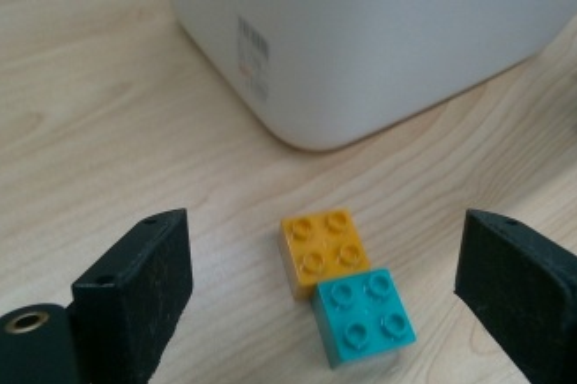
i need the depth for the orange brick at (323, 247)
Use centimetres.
16.3 cm

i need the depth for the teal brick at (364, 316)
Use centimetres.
14.9 cm

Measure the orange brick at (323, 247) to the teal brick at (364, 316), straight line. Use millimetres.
32 mm

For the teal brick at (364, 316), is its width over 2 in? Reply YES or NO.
NO

